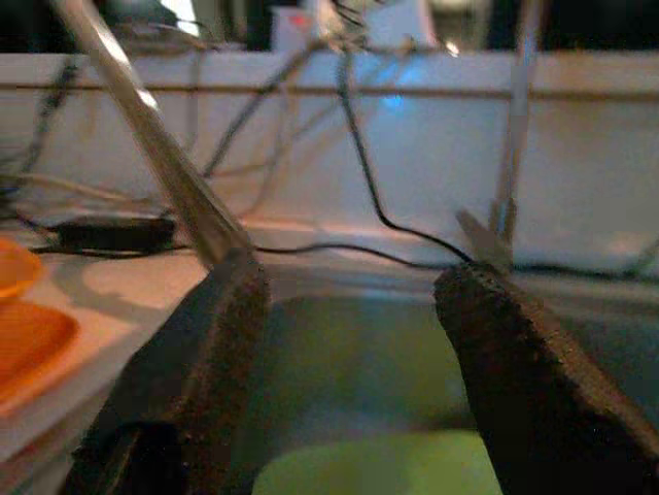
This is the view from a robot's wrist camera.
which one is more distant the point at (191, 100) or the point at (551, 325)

the point at (191, 100)

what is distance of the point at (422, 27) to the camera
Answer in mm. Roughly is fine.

416 mm

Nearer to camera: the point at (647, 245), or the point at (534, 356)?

the point at (534, 356)

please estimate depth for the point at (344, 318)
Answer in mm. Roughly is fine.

428 mm

